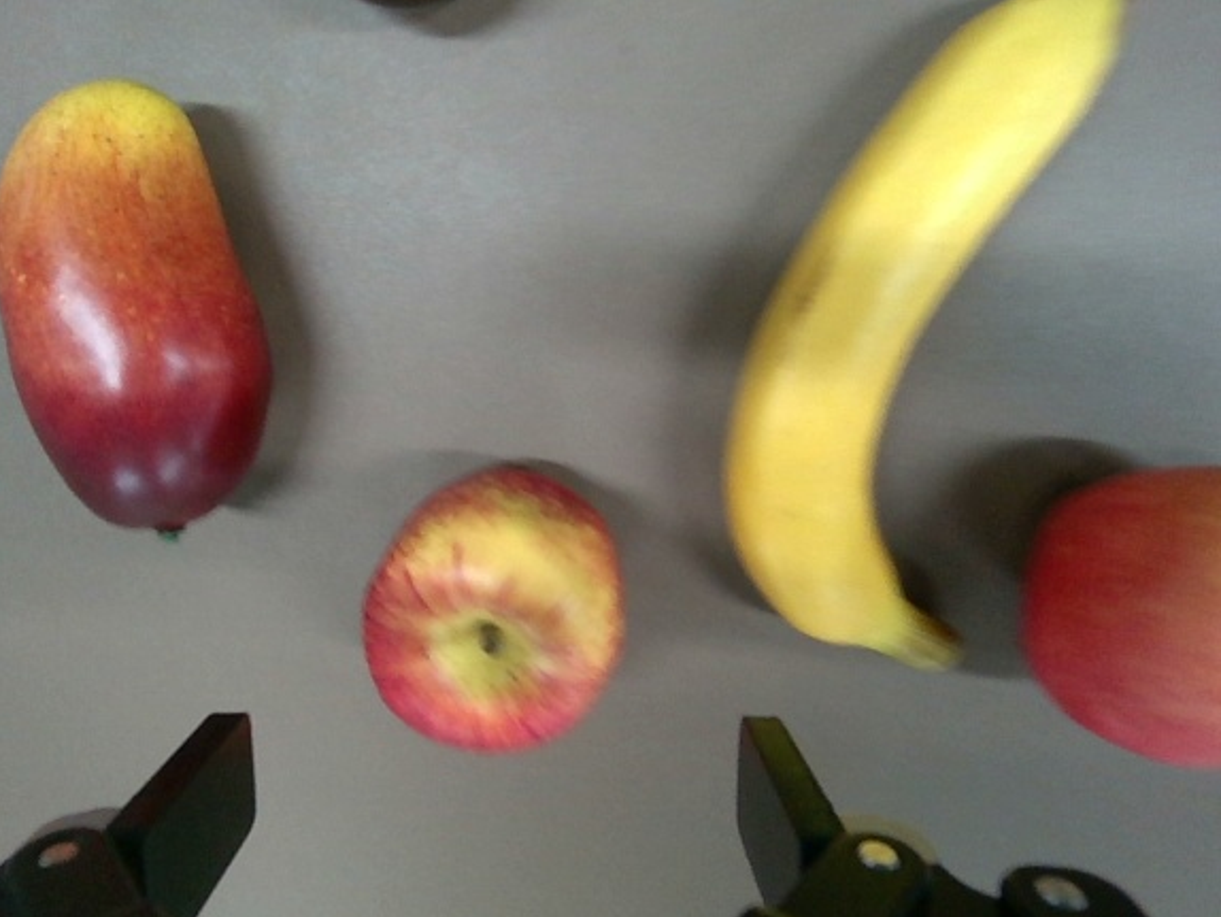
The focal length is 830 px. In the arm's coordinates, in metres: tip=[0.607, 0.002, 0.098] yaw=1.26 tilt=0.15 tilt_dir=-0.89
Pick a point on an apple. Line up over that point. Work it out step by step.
Apple: at (494, 609)
Where the gripper would land: (522, 653)
Offset right in the picture ≈ -0.007 m
Offset up in the picture ≈ 0.012 m
Picture right, in the arm's axes = (cos(yaw), sin(yaw)) = (cos(1.26), sin(1.26)) = (0.306, 0.952)
Picture up, in the arm's axes = (-sin(yaw), cos(yaw)) = (-0.952, 0.306)
Move = offset right × picture right + offset up × picture up = -0.007 × (0.306, 0.952) + 0.012 × (-0.952, 0.306) = (-0.014, -0.003) m
Goal = tip + move = (0.607, 0.002) + (-0.014, -0.003) = (0.593, -0.001) m
Distance to move = √((-0.014)² + (-0.003)²) = 0.014 m
Already lined up (within 0.02 m)? 0.014 < 0.02, so yes
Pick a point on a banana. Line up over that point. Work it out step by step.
Banana: at (888, 313)
Where the gripper would land: (522, 653)
Offset right in the picture ≈ 0.092 m
Offset up in the picture ≈ 0.083 m
Picture right, in the arm's axes = (cos(yaw), sin(yaw)) = (cos(1.26), sin(1.26)) = (0.306, 0.952)
Picture up, in the arm's axes = (-sin(yaw), cos(yaw)) = (-0.952, 0.306)
Move = offset right × picture right + offset up × picture up = 0.092 × (0.306, 0.952) + 0.083 × (-0.952, 0.306) = (-0.051, 0.113) m
Goal = tip + move = (0.607, 0.002) + (-0.051, 0.113) = (0.556, 0.115) m
Distance to move = √((-0.051)² + 0.113²) = 0.124 m
Already lined up (within 0.02 m)? 0.124 ≥ 0.02, so no
